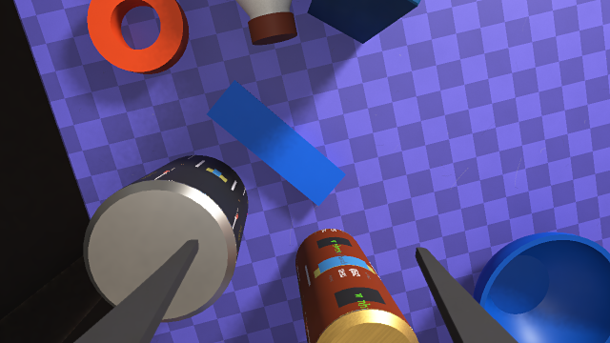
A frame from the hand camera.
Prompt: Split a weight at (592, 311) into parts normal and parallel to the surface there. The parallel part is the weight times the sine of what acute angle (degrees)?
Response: 62

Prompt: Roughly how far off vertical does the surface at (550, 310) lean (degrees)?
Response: 51

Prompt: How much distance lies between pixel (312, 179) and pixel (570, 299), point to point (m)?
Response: 0.237

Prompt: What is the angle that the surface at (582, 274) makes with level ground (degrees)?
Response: 51

